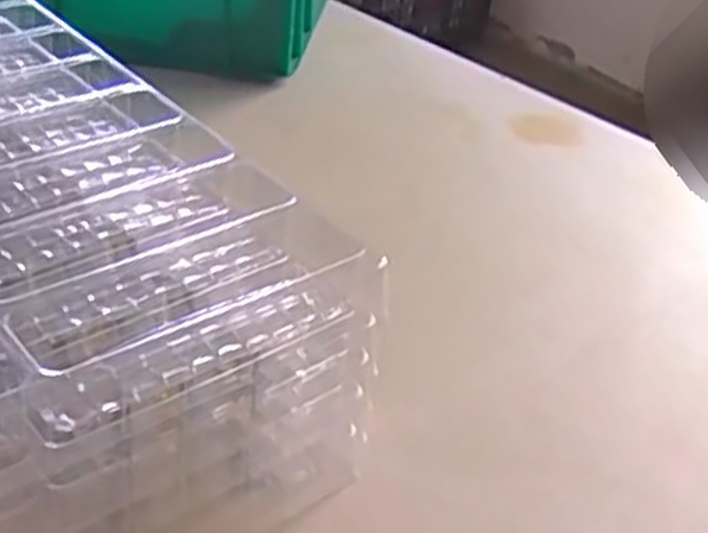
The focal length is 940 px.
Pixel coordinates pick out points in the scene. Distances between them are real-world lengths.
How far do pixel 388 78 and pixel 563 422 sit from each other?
465mm

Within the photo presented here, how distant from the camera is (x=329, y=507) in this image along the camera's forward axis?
49.1 cm

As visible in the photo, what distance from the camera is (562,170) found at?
824mm

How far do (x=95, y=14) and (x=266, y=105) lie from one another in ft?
0.66

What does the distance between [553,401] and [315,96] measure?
416 millimetres

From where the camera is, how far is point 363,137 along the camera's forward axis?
0.81 meters

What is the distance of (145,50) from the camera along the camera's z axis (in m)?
0.92

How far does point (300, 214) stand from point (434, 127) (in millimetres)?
407

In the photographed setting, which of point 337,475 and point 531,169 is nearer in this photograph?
point 337,475

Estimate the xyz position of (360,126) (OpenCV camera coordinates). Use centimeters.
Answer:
(0.5, -12.3, 82.9)

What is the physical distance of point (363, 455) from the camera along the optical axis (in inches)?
20.32

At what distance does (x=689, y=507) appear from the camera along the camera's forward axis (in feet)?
1.70

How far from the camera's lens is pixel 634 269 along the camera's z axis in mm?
710

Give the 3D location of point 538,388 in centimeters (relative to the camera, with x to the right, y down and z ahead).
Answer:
(10.9, 7.2, 58.1)

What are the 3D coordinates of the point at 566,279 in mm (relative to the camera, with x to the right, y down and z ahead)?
(148, 9, 684)

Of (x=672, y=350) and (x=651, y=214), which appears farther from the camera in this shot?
(x=651, y=214)

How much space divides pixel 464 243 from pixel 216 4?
36.6cm

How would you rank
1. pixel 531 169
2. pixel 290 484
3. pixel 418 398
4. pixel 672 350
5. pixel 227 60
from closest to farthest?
pixel 290 484 → pixel 418 398 → pixel 672 350 → pixel 531 169 → pixel 227 60

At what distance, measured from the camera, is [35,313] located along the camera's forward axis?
42.3 cm

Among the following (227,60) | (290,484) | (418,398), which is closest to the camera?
(290,484)

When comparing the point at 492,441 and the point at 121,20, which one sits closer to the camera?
the point at 492,441

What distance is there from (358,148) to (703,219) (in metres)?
0.28

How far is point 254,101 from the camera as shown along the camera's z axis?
86.5 cm
